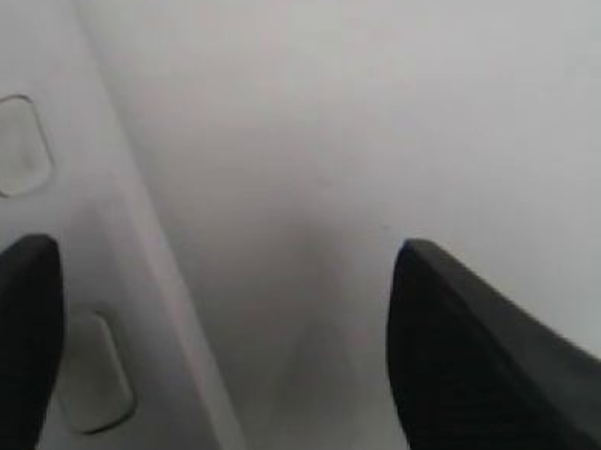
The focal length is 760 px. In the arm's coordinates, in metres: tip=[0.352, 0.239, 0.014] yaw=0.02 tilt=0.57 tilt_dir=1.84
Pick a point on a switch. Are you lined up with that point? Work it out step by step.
Switch: pixel (96, 370)
Going straight down, the gripper lands at: (243, 321)
Offset right in the image ~ -0.021 m
Offset up in the image ~ -0.007 m
Image right, in the arm's axes = (cos(yaw), sin(yaw)) = (cos(0.02), sin(0.02)) = (1.000, 0.020)
Image up, in the arm's axes = (-sin(yaw), cos(yaw)) = (-0.020, 1.000)
Move = offset right * image right + offset up * image up = -0.021 * (1.000, 0.020) + (-0.007) * (-0.020, 1.000) = (-0.021, -0.007) m
New position = tip + move = (0.352, 0.239) + (-0.021, -0.007) = (0.331, 0.232) m
Distance to move = sqrt((-0.021)**2 + (-0.007)**2) = 0.022 m
Lined up (within 0.02 m)? 0.022 >= 0.02, so no
